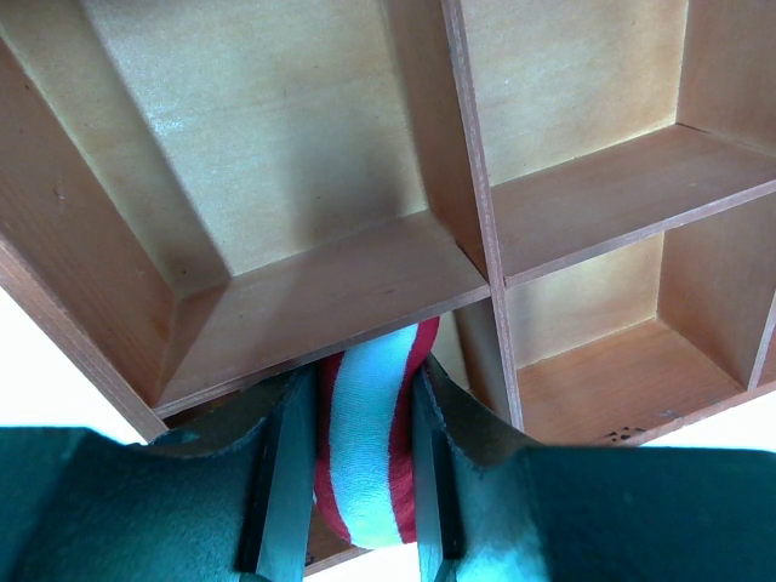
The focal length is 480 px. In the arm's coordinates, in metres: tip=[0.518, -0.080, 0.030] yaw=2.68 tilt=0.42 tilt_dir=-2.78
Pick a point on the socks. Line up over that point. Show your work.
Socks: at (366, 449)
Where the gripper would land: (367, 350)
Error right in the picture ≈ -0.009 m
Error up in the picture ≈ 0.001 m
Picture right, in the arm's axes = (cos(yaw), sin(yaw)) = (cos(2.68), sin(2.68)) = (-0.895, 0.445)
Picture up, in the arm's axes = (-sin(yaw), cos(yaw)) = (-0.445, -0.895)
Move = error right × picture right + error up × picture up = -0.009 × (-0.895, 0.445) + 0.001 × (-0.445, -0.895) = (0.008, -0.005) m
Target = tip + move = (0.518, -0.080) + (0.008, -0.005) = (0.526, -0.085) m
Distance to move = √(0.008² + (-0.005)²) = 0.009 m
Already lined up (within 0.02 m)? 0.009 < 0.02, so yes
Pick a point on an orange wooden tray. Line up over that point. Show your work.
Orange wooden tray: at (303, 291)
Where the gripper would land: (367, 350)
Error right in the picture ≈ -0.018 m
Error up in the picture ≈ 0.027 m
Picture right, in the arm's axes = (cos(yaw), sin(yaw)) = (cos(2.68), sin(2.68)) = (-0.895, 0.445)
Picture up, in the arm's axes = (-sin(yaw), cos(yaw)) = (-0.445, -0.895)
Move = error right × picture right + error up × picture up = -0.018 × (-0.895, 0.445) + 0.027 × (-0.445, -0.895) = (0.004, -0.032) m
Target = tip + move = (0.518, -0.080) + (0.004, -0.032) = (0.522, -0.112) m
Distance to move = √(0.004² + (-0.032)²) = 0.032 m
Already lined up (within 0.02 m)? 0.032 ≥ 0.02, so no
